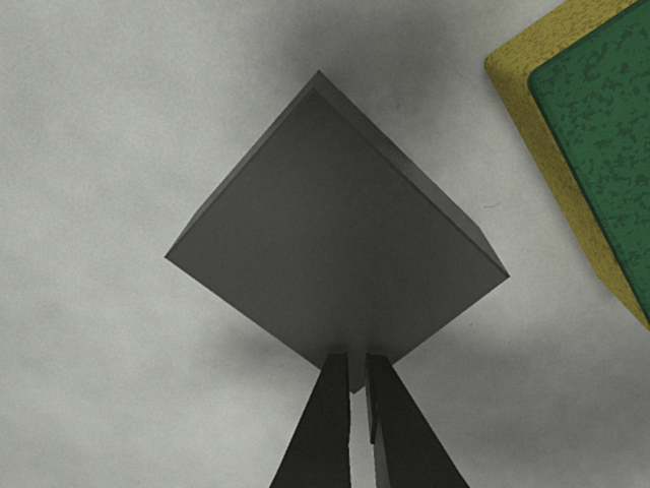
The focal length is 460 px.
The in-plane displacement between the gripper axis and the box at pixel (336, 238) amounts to 0.6 centimetres left and 3.8 centimetres up.
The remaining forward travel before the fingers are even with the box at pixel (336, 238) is 0.6 centimetres.
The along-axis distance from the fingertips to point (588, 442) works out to 3.5 centimetres.
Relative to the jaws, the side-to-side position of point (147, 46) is 6.0 centimetres left.
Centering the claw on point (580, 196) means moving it 5.4 centimetres right and 5.0 centimetres up.
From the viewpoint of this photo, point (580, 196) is 11.4 centimetres away.
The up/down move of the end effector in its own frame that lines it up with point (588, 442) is 7.7 centimetres down.
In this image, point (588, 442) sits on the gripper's right.
